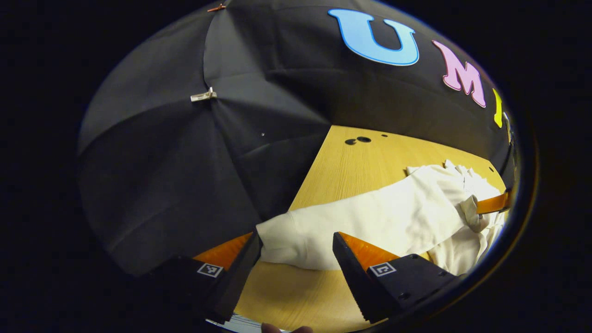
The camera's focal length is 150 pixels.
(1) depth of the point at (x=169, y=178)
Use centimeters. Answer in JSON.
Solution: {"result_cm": 33.1}
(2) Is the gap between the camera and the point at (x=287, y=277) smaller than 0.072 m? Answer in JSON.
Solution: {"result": false}
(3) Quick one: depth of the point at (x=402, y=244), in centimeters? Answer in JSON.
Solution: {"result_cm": 15.2}
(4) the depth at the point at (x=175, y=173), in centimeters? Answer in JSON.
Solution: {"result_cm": 35.0}
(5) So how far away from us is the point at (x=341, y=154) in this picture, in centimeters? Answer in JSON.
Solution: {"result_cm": 40.2}
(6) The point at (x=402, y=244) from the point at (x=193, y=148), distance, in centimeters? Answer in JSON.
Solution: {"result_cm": 58.9}
